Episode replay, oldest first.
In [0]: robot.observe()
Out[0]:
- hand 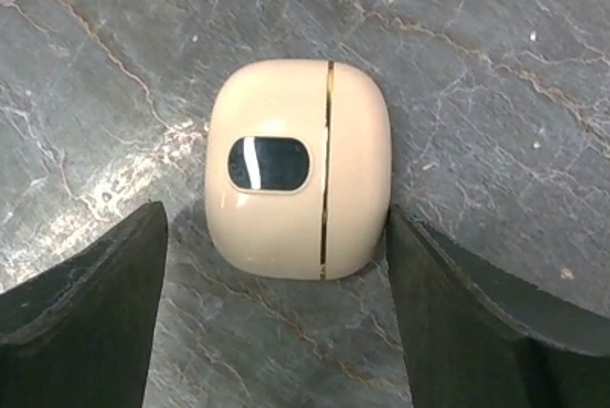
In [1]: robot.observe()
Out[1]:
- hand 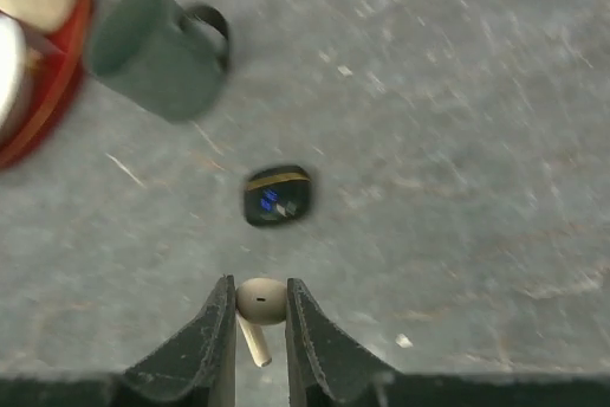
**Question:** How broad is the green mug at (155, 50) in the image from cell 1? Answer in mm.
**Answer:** Approximately 115 millimeters.

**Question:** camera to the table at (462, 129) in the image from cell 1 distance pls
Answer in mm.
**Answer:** 294 millimeters or so.

